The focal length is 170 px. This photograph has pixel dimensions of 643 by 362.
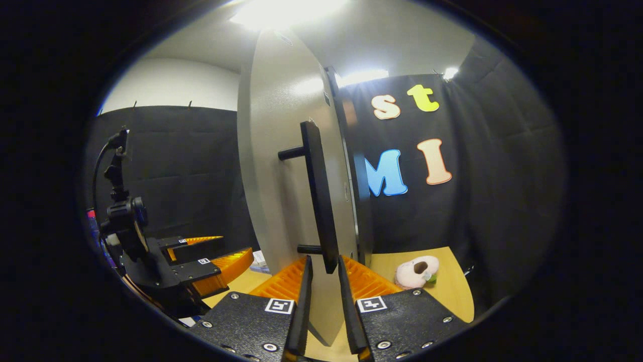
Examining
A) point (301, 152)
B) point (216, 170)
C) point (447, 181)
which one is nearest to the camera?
point (301, 152)

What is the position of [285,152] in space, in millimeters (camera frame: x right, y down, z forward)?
(-33, -33, 139)

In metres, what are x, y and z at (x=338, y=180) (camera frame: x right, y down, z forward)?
(0.032, -0.009, 0.314)

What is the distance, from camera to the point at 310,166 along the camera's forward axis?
0.125 meters

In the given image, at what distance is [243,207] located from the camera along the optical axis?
3.026ft

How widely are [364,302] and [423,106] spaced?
3.611ft

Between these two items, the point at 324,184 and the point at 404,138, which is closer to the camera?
the point at 324,184

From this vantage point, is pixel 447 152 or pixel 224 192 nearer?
pixel 447 152

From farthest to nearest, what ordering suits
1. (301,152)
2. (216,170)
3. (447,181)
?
1. (216,170)
2. (447,181)
3. (301,152)

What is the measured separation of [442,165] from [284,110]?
875 mm

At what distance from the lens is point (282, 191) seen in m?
0.139

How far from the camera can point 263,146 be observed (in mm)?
124

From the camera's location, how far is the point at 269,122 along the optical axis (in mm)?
132

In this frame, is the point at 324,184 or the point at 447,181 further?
the point at 447,181

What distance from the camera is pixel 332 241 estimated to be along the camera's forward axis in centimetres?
14.0

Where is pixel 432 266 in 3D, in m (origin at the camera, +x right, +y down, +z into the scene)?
(0.380, 0.322, 0.388)

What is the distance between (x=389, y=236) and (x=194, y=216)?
1.107 meters

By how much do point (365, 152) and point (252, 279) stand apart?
98.3 cm

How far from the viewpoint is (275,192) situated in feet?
0.431

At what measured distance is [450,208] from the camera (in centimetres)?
64.7

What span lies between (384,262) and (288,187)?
2.310 feet

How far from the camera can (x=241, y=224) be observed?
2.891 feet

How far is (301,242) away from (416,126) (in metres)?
0.948
